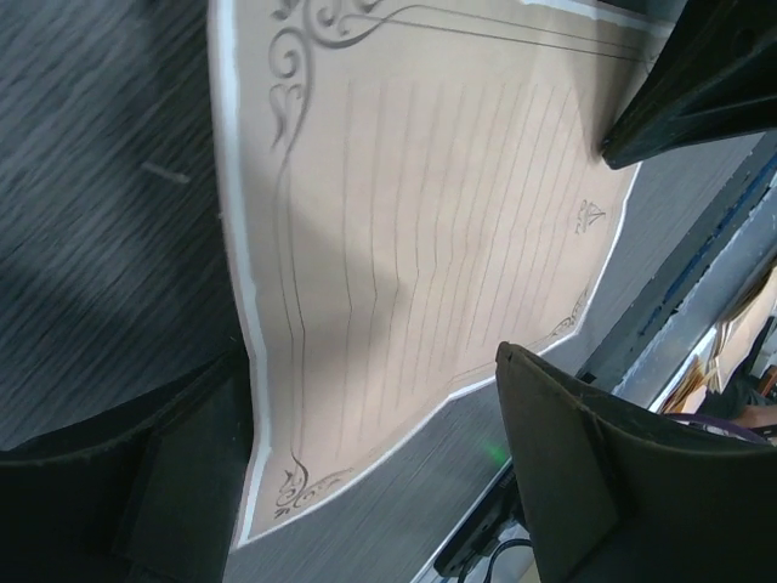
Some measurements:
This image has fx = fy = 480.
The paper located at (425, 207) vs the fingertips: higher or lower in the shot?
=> higher
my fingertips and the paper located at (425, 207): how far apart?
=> 5.5 cm
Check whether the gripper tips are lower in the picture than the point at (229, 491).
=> no
